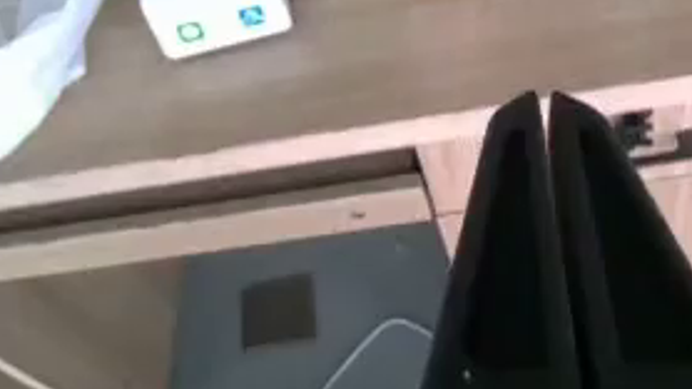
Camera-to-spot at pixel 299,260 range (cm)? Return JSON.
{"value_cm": 137.3}
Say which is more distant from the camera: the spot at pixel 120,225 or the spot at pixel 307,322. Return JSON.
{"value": "spot at pixel 307,322"}
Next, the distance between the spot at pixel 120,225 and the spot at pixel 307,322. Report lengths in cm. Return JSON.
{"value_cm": 61.9}
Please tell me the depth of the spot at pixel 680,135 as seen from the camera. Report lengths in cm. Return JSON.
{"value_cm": 58.0}
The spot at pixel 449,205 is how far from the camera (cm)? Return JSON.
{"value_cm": 65.4}
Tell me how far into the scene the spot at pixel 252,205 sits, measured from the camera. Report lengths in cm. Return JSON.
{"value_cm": 70.1}
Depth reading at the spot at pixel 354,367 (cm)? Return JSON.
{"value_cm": 124.9}
